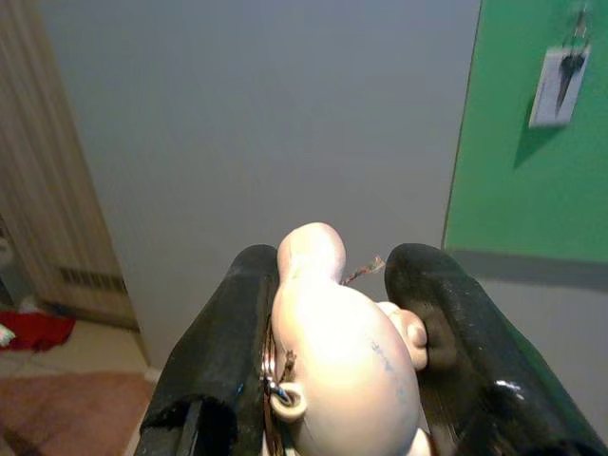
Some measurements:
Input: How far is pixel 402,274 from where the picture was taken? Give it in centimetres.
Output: 9.1
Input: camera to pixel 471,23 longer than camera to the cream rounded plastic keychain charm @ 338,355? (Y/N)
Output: Y
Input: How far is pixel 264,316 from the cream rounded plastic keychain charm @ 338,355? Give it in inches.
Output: 0.6
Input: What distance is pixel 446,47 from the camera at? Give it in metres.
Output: 0.450
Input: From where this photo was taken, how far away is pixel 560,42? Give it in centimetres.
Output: 41.5
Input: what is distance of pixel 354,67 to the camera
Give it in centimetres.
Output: 49.0
